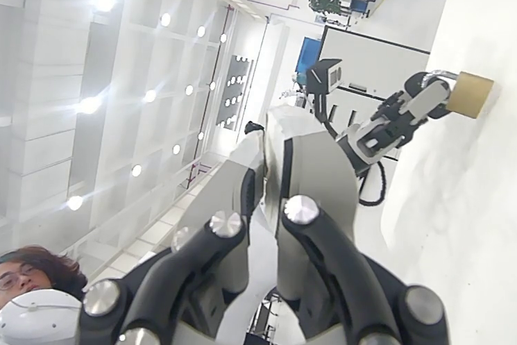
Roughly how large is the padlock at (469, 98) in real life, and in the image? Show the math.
Physical size ~ 4.1 cm
Edge pixels: (464, 115), (476, 75)
Apparent size = sqrt((476 - 464)**2 + (115 - 75)**2) = 42 px
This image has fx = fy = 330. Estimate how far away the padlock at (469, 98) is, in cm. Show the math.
Depth = focal length * physical size / apparent size = 330 * 4.1 / 42 = 32.2 cm
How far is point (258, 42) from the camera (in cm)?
599.9
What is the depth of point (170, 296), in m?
0.069
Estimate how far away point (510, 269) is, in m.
0.235
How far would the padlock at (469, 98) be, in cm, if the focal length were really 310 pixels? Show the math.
Depth = focal length * physical size / apparent size = 310 * 4.1 / 42 = 30.3 cm
